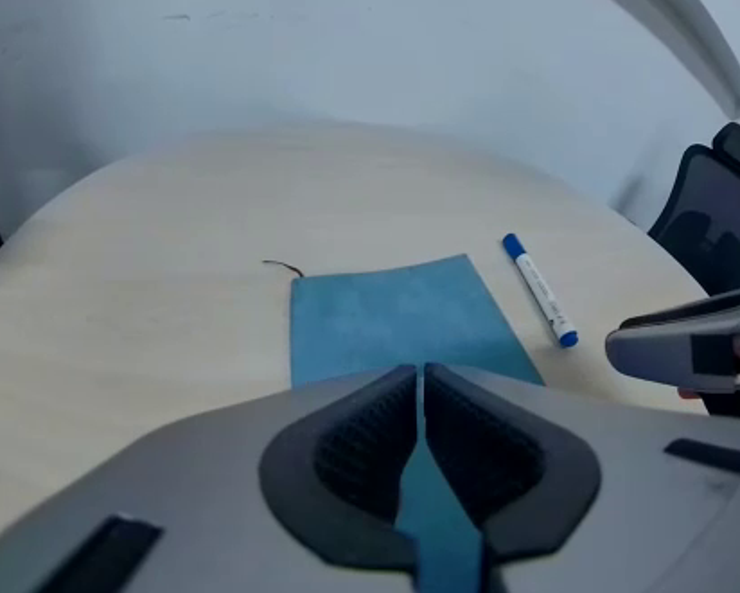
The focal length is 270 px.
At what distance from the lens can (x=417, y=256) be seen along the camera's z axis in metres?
0.258

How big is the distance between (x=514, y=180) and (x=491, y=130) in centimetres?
32.4

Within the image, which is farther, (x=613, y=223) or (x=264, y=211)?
(x=613, y=223)

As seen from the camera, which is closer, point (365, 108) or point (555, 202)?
point (555, 202)

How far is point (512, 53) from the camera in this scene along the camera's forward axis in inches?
18.36

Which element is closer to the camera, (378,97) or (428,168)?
(428,168)

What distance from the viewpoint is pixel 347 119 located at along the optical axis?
59.1 centimetres

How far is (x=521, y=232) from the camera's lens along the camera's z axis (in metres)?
0.309

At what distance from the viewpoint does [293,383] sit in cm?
16.3

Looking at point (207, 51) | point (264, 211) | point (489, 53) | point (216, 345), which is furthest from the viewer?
point (489, 53)

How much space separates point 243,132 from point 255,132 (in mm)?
26

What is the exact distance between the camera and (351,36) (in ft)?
1.458

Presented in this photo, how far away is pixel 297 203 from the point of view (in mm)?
304

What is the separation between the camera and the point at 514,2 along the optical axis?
1.194 ft

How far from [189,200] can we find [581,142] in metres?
1.122

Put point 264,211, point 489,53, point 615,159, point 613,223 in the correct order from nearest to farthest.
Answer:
point 264,211 < point 613,223 < point 489,53 < point 615,159

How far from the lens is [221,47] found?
428 millimetres

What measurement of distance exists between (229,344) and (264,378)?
3.6cm

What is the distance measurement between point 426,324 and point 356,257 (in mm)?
95

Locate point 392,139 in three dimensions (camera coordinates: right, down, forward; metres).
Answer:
(0.040, -0.341, 0.525)

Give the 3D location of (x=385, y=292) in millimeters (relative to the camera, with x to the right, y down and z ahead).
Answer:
(12, -3, 212)

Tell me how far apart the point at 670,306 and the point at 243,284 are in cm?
48.3

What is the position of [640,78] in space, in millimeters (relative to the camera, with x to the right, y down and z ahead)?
(973, -758, 471)
